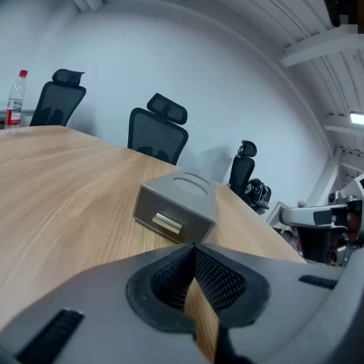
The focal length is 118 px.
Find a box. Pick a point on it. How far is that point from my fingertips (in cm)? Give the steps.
Where the fingertips would meet: pixel (198, 241), depth ≈ 11.0 cm
Box: pixel (176, 201), depth ≈ 16.4 cm
Ahead = object depth − fingertip depth = 16.4 − 11.0 = 5.4 cm
Right of the fingertips ≈ -2.8 cm
Down from the fingertips ≈ -3.4 cm
Straight-line distance = √(ahead² + right² + down²) = √(5.4² + (-2.8)² + (-3.4)²) = 7.0 cm
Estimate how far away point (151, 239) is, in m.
0.16
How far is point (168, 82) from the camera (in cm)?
110.2
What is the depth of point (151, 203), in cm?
16.8
